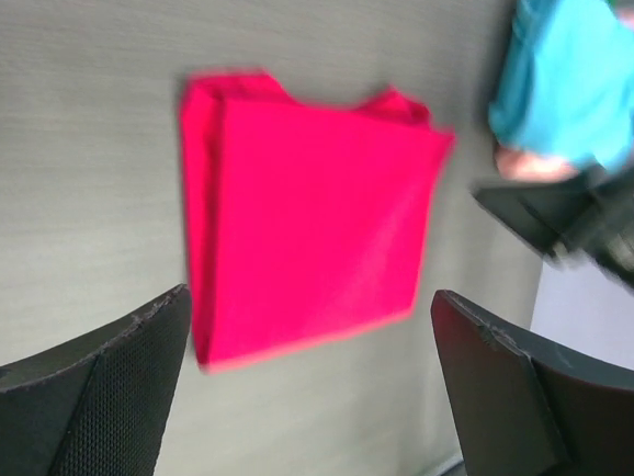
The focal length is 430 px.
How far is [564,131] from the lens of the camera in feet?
1.70

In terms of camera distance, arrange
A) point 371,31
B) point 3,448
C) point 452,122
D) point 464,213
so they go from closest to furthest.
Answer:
1. point 3,448
2. point 371,31
3. point 452,122
4. point 464,213

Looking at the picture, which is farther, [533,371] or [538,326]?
[538,326]

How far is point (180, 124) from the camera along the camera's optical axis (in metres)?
0.31

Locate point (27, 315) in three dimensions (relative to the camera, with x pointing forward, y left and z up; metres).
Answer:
(0.280, 0.188, -0.050)

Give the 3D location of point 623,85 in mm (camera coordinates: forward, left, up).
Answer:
(565, -412, 206)

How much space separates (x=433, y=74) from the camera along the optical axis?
0.45 meters

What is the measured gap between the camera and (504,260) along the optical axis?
2.093 feet

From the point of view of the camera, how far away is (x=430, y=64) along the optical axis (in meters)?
0.45

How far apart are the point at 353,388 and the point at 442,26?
16.11 inches

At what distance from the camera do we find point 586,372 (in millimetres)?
70

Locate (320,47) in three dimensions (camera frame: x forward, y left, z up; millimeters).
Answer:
(363, -3, 161)

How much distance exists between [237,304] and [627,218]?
0.33 m

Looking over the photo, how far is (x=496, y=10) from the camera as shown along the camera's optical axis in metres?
0.49

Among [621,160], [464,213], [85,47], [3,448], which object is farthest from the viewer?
[621,160]

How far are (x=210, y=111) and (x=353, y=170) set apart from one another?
0.15 metres

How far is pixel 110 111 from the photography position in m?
0.28

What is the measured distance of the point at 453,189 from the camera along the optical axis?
52.1cm

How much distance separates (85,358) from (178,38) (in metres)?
0.27

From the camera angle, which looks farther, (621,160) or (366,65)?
(621,160)

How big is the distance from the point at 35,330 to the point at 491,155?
52.1 centimetres

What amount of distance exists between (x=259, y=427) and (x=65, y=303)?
0.742 feet
